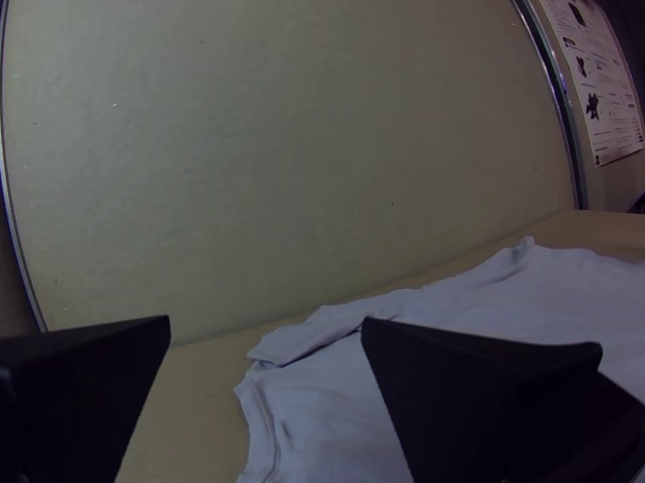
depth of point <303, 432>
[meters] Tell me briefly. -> Measured from the camera, point <303, 432> is 0.252 m away.
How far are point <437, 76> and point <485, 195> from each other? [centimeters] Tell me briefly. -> The straight-line distance between point <437, 76> and point <485, 195> is 29.7 cm.
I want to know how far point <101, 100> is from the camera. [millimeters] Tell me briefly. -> In this image, the depth of point <101, 100> is roughly 441 mm.
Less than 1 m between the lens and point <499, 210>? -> yep
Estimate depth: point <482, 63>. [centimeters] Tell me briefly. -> The camera is separated from point <482, 63> by 67.6 cm.
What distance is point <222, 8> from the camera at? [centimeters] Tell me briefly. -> From the lens, point <222, 8> is about 48.5 cm away.
